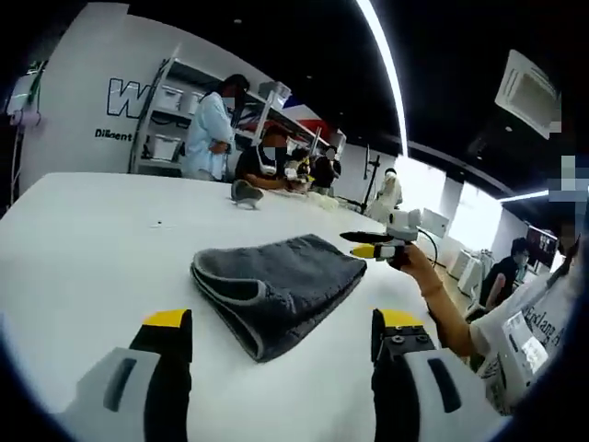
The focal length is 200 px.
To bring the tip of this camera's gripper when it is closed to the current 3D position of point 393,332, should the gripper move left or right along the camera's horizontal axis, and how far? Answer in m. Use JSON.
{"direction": "right", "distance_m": 0.053}

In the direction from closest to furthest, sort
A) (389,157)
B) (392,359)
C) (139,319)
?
(392,359)
(139,319)
(389,157)

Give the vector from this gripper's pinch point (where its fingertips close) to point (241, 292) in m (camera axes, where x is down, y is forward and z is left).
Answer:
(0.019, 0.057, 0.044)

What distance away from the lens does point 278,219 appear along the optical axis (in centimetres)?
71.6

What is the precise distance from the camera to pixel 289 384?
5.57 inches

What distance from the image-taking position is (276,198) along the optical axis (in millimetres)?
1154

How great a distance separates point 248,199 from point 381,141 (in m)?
5.618

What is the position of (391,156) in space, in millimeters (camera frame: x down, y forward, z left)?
(-2019, 5008, -3113)

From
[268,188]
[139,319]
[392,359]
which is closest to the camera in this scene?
[392,359]

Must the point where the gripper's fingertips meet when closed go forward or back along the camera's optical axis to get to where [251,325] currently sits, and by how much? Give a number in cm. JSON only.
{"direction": "forward", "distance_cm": 4.4}

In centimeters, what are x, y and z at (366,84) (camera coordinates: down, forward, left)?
(-235.7, 247.3, -133.2)

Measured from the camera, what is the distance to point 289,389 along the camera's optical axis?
0.445 ft

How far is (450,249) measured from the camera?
4.050m

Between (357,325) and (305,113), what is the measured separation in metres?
4.725

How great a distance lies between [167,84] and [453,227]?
6.910 metres

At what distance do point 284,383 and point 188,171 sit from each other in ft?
4.340

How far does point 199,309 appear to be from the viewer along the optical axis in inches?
7.96

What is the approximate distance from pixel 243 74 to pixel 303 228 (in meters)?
3.046

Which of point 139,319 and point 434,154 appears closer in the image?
point 139,319

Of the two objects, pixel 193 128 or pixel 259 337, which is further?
pixel 193 128

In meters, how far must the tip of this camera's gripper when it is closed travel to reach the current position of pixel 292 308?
0.080

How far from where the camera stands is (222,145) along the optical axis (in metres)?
1.173

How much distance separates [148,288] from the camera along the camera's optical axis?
193 mm

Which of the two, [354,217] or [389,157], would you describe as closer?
[354,217]

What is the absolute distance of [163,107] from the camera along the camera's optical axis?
1416 millimetres

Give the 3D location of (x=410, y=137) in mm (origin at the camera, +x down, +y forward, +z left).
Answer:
(-2176, 3869, -3124)

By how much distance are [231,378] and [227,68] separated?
3313 millimetres
